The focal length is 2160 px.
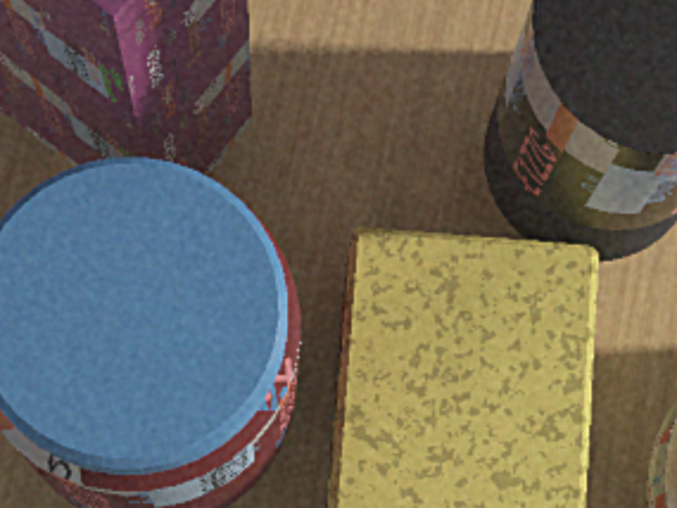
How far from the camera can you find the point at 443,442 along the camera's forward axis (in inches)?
21.35

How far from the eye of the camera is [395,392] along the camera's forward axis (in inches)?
21.45

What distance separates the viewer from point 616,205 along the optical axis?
528mm

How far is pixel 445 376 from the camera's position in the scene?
546 mm

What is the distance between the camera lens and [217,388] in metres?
0.465
